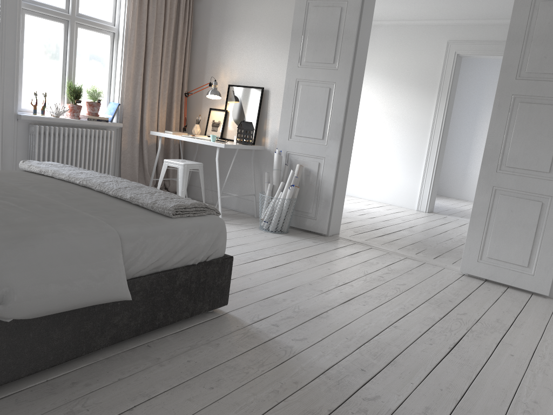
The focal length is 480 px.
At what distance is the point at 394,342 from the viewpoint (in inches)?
99.0

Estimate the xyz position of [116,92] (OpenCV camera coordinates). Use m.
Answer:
(-1.72, -1.22, 5.16)

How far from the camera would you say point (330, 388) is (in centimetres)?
199

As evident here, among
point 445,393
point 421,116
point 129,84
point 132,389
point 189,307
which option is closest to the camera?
point 132,389

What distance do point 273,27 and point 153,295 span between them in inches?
145

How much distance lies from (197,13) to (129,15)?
35.3 inches

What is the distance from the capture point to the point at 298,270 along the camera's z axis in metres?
3.56

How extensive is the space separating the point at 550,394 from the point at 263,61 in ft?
13.2

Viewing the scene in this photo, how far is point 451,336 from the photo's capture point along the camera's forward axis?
268 centimetres

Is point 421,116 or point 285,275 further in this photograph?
point 421,116

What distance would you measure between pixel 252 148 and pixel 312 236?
3.67 feet

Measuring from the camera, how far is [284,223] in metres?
4.68

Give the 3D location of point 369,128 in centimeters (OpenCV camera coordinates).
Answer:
(149, -124, 771)

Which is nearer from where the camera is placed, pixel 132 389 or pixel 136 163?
pixel 132 389

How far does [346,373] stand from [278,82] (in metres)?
3.55

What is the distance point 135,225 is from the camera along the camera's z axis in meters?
2.10

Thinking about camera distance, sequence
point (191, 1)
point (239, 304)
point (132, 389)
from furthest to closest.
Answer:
point (191, 1) > point (239, 304) > point (132, 389)

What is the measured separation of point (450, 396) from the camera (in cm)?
205

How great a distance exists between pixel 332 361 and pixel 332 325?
0.41 meters

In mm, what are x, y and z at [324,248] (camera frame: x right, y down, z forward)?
(426, 384, 4274)

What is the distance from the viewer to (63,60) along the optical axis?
4.68m

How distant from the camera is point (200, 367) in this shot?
6.62 feet

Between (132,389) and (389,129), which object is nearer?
(132,389)
